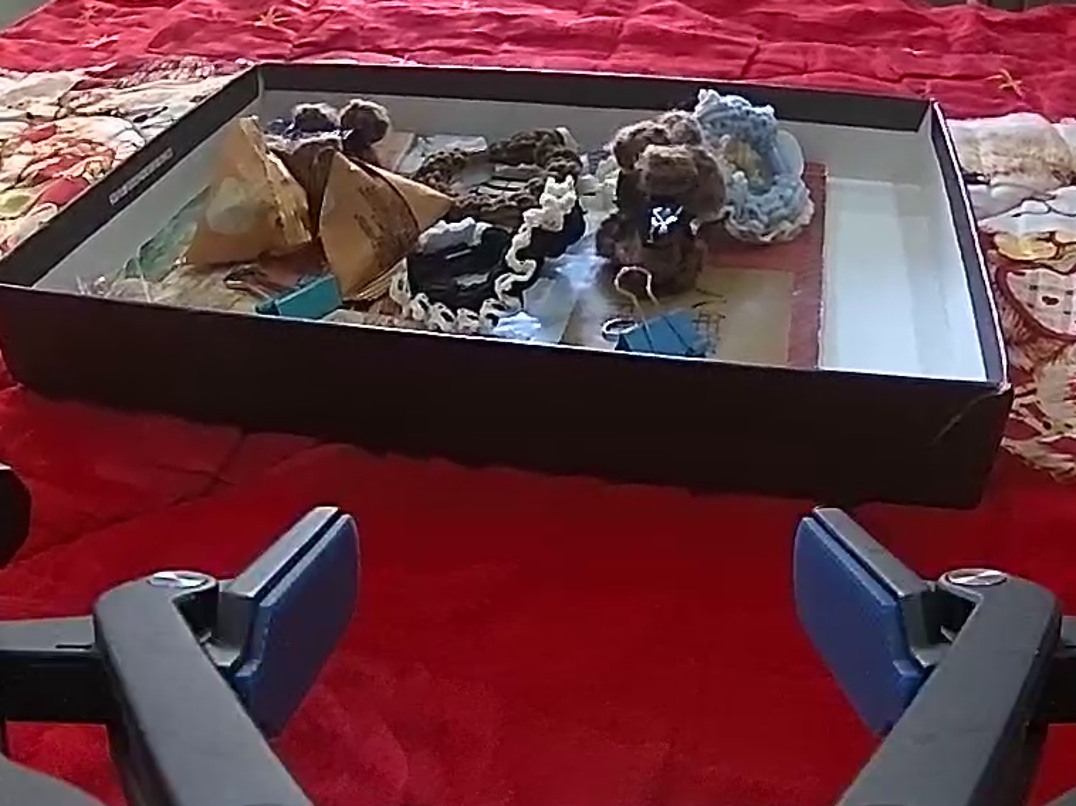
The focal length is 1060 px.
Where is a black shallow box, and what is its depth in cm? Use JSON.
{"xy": [906, 405], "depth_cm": 25.7}
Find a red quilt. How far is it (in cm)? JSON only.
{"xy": [731, 718], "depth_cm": 21.7}
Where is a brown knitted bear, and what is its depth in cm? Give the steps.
Location: (669, 180)
Endpoints: (651, 280), (677, 112)
Apparent span = √((677 - 651)² + (280 - 112)²) = 170 px
Actual span ≈ 5.9 cm
Distance = focal length · actual span / apparent span = 1060 · 5.9 / 170 = 36.8 cm
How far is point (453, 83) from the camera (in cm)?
47.3
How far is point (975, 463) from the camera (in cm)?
26.2
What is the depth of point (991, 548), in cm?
25.7
